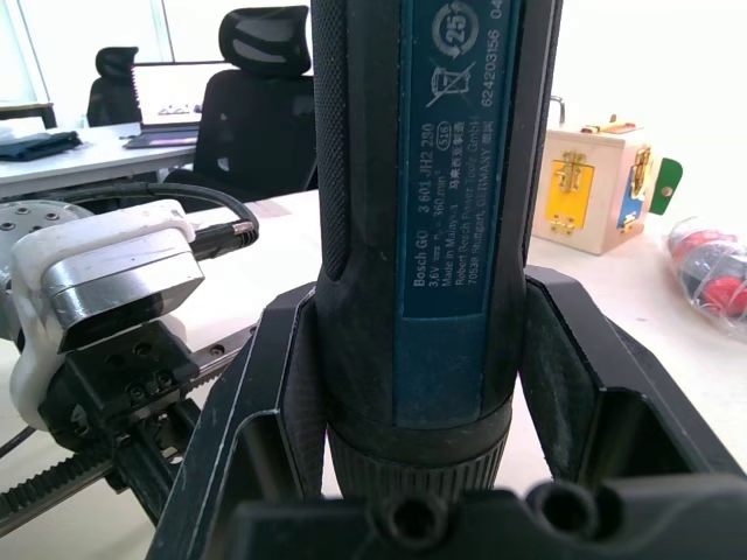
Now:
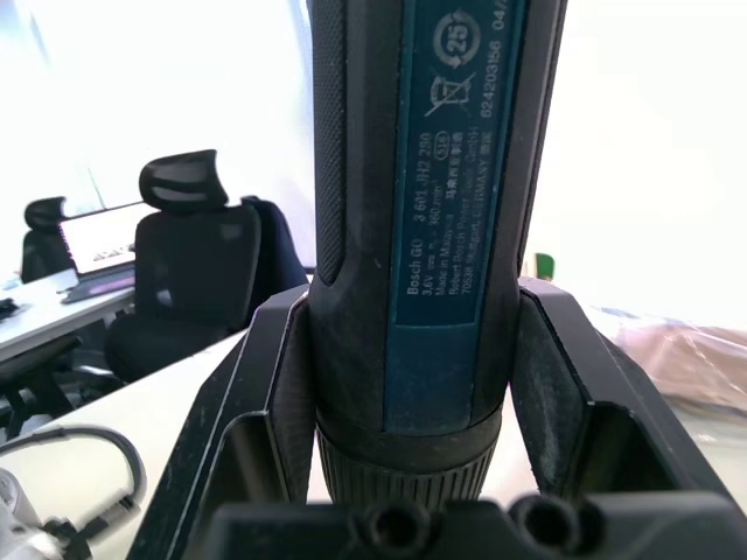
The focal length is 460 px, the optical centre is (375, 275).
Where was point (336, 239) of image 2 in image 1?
on the gripper
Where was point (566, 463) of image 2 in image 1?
on the gripper
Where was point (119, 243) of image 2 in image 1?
[186, 100]
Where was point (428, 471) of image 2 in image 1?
on the gripper
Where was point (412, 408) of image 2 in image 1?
on the gripper
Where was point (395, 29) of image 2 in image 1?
on the gripper
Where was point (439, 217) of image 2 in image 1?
moved
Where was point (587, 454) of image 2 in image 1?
on the gripper
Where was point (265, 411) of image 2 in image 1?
on the gripper
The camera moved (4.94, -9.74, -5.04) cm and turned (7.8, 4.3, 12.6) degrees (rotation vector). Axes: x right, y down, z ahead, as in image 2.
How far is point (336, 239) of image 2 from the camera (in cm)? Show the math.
Same point in image 1: it moves with the camera, so can't triangulate
Depth ≈ 6.8 cm
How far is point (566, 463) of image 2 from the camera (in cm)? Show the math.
Same point in image 1: it moves with the camera, so can't triangulate
Depth ≈ 6.2 cm
